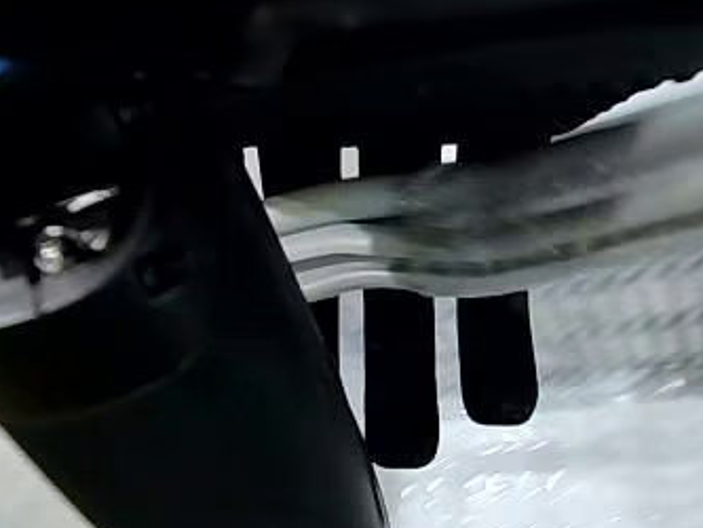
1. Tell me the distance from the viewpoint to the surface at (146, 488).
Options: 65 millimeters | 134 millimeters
65 millimeters
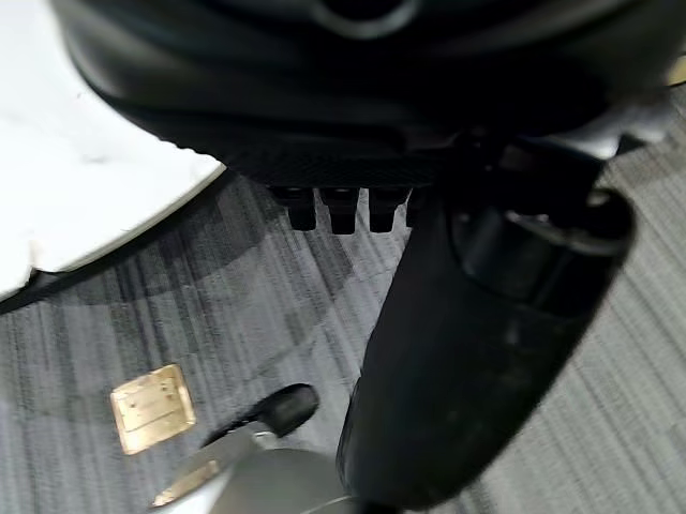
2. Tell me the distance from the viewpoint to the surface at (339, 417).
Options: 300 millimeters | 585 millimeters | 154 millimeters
585 millimeters
